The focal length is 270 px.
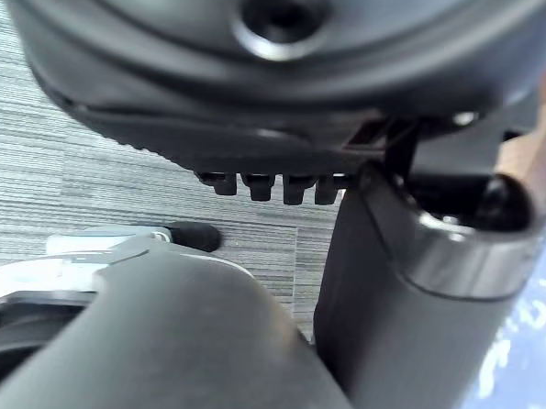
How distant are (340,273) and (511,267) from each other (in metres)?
0.030

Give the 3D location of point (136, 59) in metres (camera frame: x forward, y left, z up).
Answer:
(0.045, 0.021, 0.023)

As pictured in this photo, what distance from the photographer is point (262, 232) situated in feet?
1.995

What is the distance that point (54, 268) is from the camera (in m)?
0.116

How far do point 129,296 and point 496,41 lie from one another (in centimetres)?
9.6

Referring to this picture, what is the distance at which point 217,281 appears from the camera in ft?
0.288

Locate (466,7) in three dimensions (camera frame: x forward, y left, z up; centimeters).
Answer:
(3.8, -2.6, 2.7)

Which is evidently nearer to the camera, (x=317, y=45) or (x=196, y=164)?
(x=317, y=45)

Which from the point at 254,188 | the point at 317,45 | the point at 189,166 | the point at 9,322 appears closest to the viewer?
the point at 317,45

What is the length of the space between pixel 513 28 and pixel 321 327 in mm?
66

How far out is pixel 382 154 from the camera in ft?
0.204

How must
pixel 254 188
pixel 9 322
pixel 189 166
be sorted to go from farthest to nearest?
pixel 254 188 > pixel 189 166 > pixel 9 322

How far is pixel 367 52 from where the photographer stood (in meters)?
0.042

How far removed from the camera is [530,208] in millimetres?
45

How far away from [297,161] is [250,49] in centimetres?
3.6

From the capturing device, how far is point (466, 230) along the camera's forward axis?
41 mm

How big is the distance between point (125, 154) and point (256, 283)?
0.537 metres

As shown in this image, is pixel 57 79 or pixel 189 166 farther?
pixel 189 166

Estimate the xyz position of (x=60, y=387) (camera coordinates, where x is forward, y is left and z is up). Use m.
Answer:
(0.041, 0.033, -0.028)

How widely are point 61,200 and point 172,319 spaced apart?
0.574m

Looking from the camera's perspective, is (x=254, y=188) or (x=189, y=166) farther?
(x=254, y=188)

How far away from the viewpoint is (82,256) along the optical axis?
0.133 m

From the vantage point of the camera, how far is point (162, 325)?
63 millimetres
